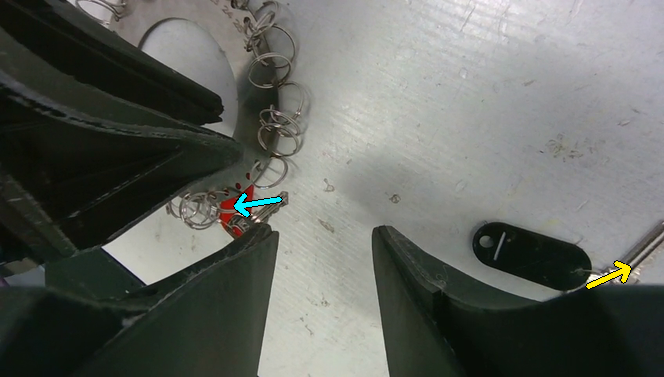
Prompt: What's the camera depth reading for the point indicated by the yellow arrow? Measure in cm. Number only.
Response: 14.1

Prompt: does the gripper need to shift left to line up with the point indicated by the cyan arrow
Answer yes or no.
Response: Yes.

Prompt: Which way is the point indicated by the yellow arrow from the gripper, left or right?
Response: right

